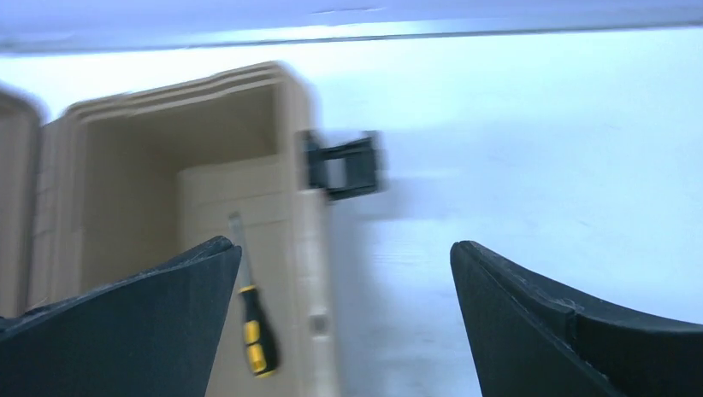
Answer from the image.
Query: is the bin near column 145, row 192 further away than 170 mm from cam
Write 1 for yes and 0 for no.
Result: 1
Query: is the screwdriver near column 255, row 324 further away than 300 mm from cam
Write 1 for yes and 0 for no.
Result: 1
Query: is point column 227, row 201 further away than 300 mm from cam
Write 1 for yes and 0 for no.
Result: 1
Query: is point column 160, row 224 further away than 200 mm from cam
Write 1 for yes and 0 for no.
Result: 1
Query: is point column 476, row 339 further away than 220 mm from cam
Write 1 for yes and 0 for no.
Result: 0
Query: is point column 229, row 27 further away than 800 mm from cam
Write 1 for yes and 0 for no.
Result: 0
